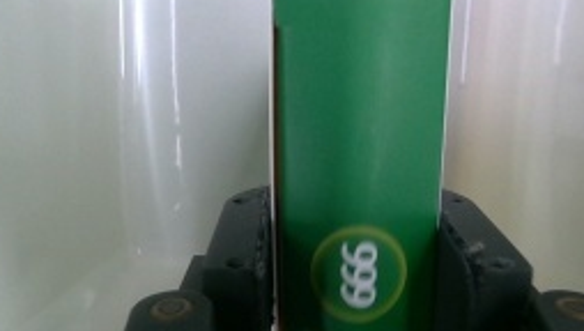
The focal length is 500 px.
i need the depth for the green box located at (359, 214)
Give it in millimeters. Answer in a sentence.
The z-distance from the camera to the green box located at (359, 214) is 83 mm.
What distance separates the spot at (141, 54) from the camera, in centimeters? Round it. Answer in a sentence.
The camera sees the spot at (141, 54) at a depth of 22 cm.
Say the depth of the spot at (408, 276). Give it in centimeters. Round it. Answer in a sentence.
The spot at (408, 276) sits 8 cm from the camera.
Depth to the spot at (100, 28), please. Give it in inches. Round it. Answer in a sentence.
The spot at (100, 28) is at a depth of 8 in.
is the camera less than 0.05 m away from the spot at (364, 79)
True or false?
False.
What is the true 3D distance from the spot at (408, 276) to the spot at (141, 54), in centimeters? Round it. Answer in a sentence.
A string stretched from the spot at (408, 276) to the spot at (141, 54) would measure 17 cm.
